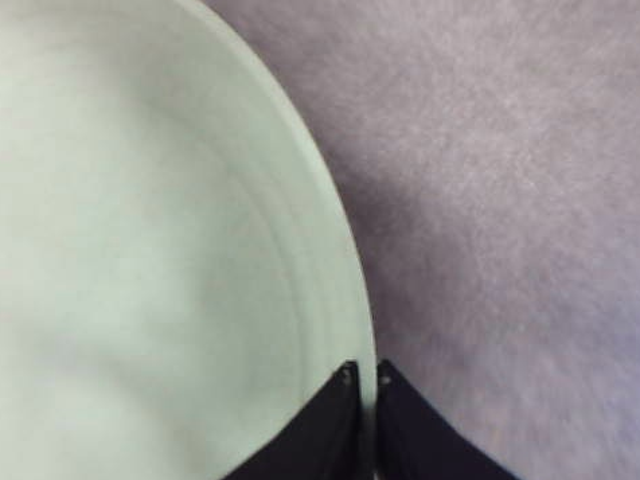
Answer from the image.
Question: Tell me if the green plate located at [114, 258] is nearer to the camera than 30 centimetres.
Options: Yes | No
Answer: Yes

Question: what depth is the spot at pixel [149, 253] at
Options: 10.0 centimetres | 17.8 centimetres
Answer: 17.8 centimetres

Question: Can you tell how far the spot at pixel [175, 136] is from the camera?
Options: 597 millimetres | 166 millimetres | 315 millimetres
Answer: 166 millimetres

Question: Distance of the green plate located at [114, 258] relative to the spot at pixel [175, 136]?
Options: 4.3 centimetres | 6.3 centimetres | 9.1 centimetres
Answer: 4.3 centimetres

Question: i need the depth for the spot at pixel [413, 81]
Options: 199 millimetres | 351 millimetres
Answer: 199 millimetres

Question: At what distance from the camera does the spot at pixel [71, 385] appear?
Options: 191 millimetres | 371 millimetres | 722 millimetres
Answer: 191 millimetres

